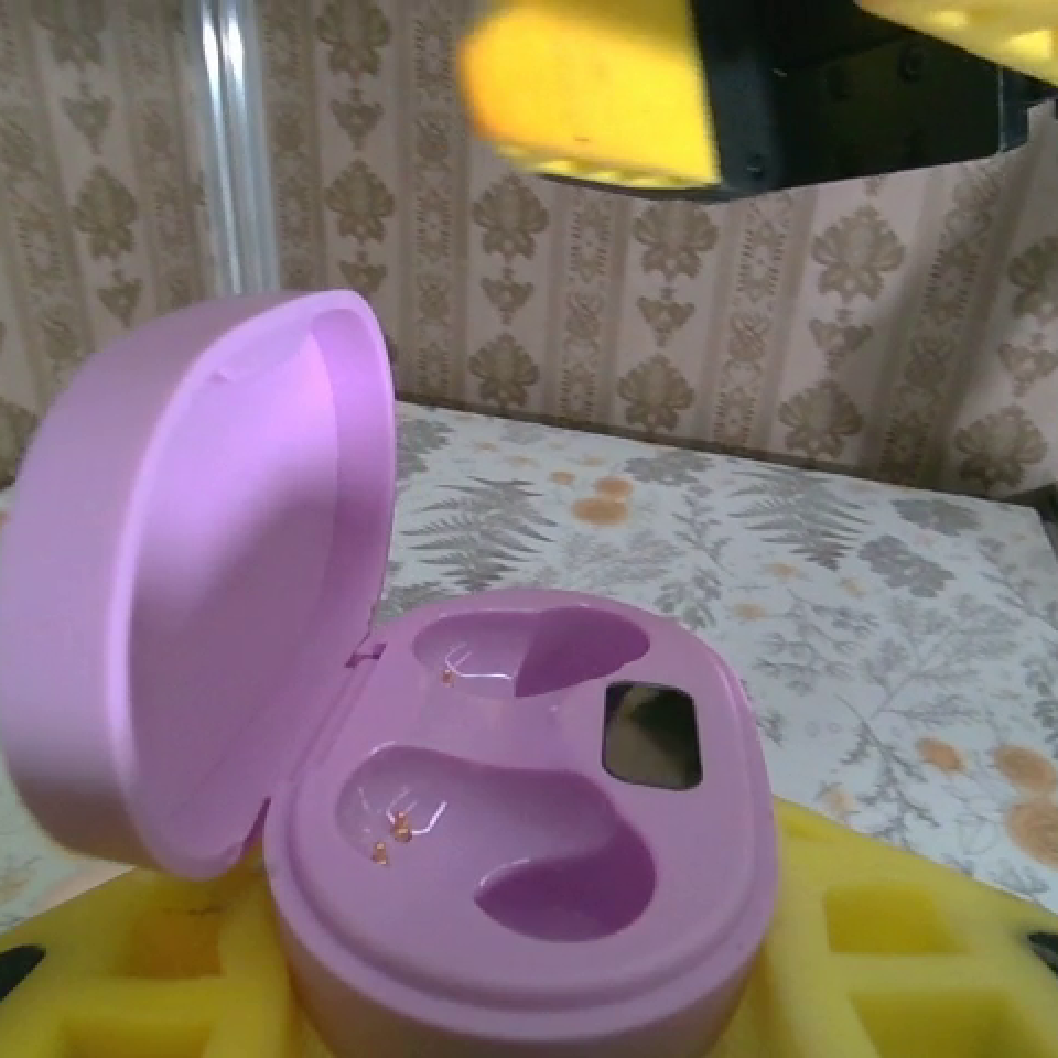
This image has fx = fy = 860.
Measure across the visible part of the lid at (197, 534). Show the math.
True span ≈ 4.0 cm
Endpoints: (124, 859), (251, 298)
Apparent span = sqrt((251 - 124)^2 + (859 - 298)^2) = 575 px
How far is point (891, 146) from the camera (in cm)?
17.0
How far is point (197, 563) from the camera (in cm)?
7.1
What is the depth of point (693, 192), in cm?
18.5
